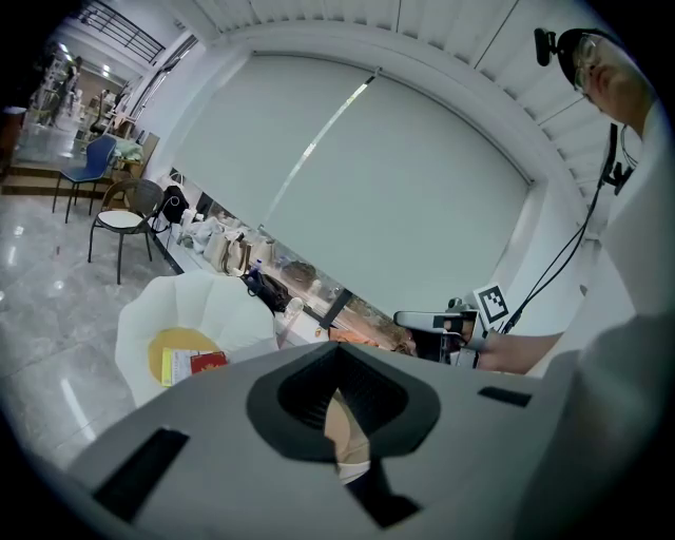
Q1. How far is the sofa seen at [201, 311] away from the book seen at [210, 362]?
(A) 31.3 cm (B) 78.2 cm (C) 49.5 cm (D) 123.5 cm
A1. (A)

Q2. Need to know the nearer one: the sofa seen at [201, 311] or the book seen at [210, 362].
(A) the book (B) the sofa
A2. (A)

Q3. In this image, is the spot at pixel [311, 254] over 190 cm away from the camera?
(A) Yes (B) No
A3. (B)

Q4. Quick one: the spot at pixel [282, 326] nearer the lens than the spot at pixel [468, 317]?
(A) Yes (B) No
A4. (B)

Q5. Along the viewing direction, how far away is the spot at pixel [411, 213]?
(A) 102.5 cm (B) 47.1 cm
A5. (A)

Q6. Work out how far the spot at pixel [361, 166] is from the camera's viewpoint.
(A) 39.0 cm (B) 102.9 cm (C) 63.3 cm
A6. (B)

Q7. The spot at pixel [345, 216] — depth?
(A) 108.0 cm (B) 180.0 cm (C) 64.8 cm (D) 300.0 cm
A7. (A)

